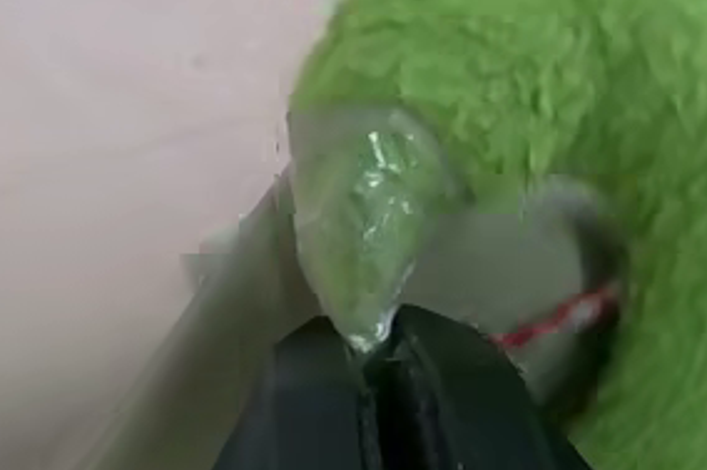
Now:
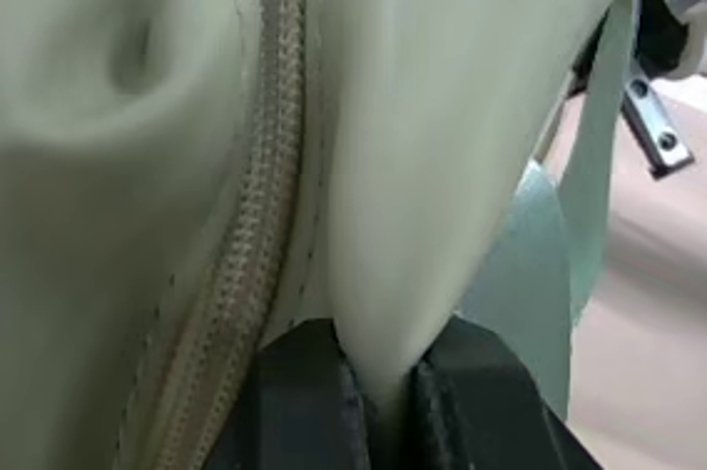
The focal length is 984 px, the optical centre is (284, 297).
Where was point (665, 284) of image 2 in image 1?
out of view
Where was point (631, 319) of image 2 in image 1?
out of view
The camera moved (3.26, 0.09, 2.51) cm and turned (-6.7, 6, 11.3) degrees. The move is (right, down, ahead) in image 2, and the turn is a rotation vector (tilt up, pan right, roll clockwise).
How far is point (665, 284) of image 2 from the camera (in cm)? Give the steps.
Same point in image 1: out of view, so can't triangulate
Estimated depth ≈ 42.1 cm
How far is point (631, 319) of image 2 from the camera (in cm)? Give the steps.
Same point in image 1: out of view, so can't triangulate
Estimated depth ≈ 38.5 cm
